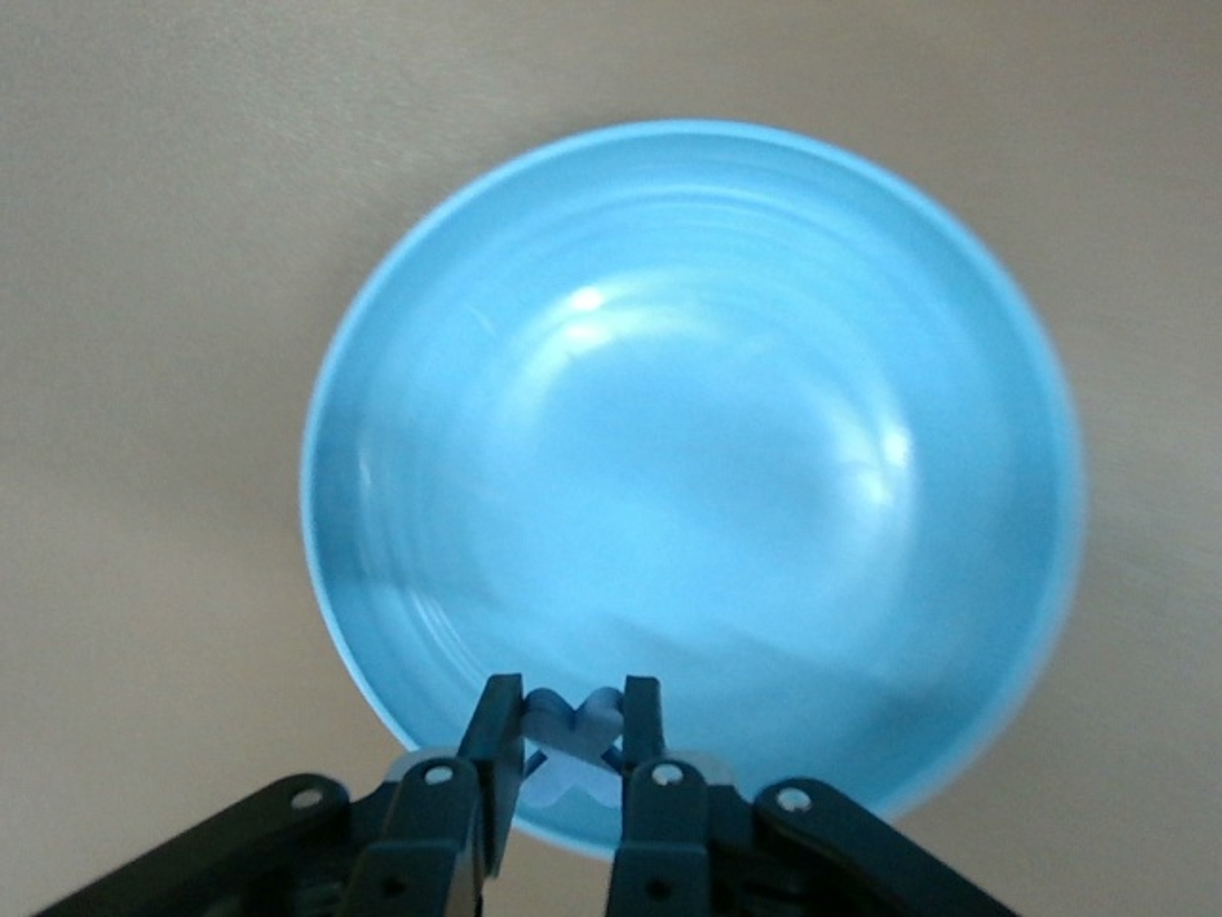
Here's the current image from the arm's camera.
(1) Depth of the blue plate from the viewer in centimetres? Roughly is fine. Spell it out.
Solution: Twenty-one centimetres
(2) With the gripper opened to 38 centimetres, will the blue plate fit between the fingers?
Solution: Yes
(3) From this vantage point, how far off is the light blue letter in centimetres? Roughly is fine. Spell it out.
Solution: Fifteen centimetres
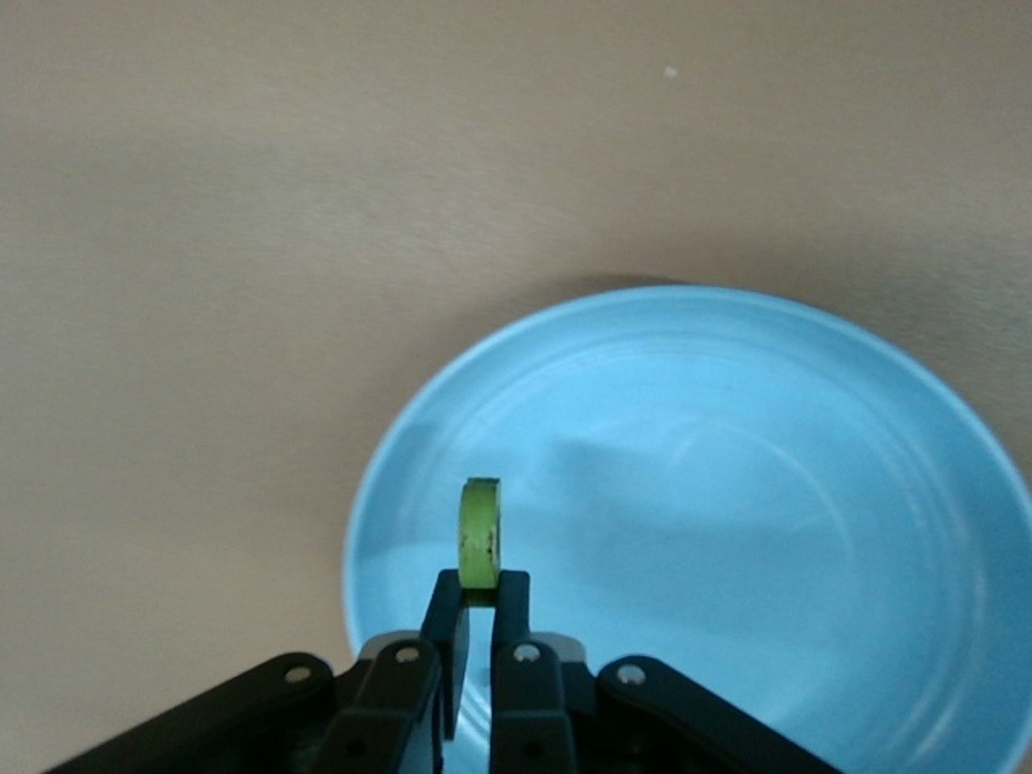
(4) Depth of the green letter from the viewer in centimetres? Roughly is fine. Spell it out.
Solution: Fifteen centimetres
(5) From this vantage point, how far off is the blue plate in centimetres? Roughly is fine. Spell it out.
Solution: Nineteen centimetres
